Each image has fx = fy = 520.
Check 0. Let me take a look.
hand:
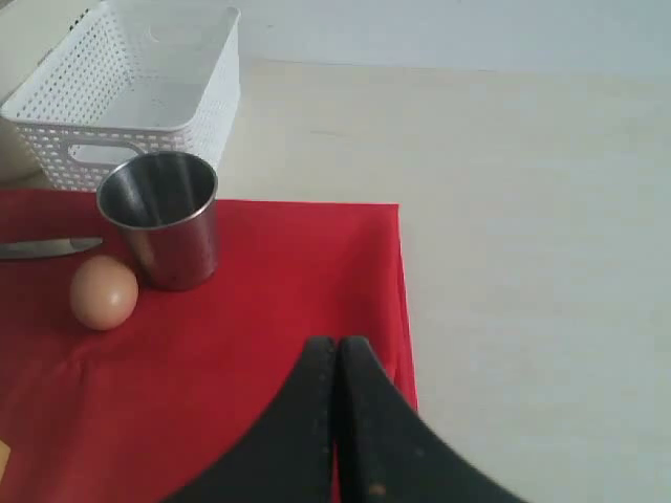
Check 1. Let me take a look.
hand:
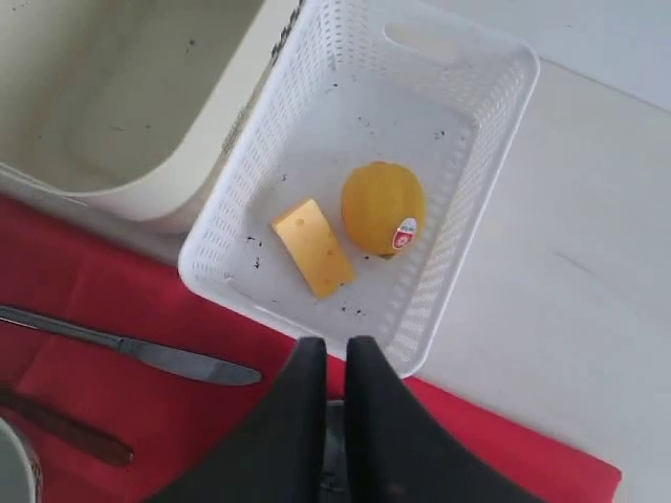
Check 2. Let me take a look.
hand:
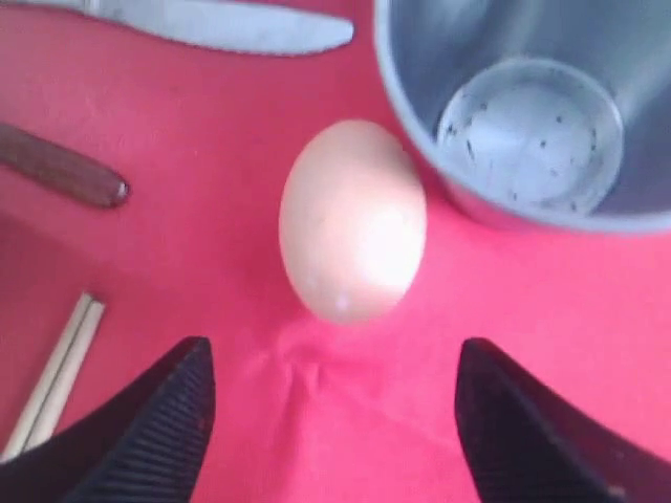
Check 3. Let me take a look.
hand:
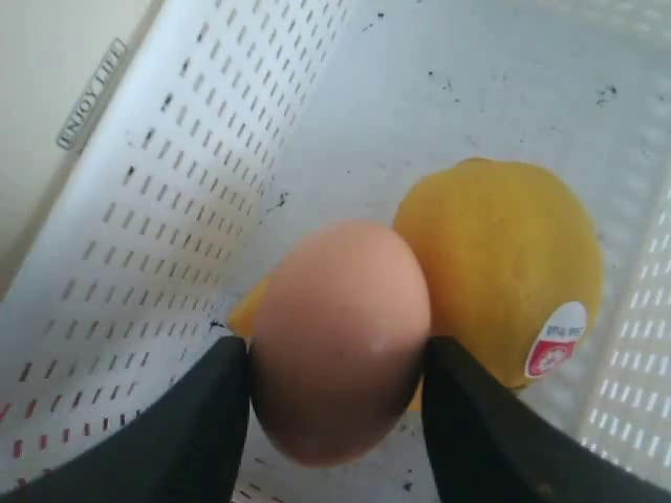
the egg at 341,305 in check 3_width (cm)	3.8
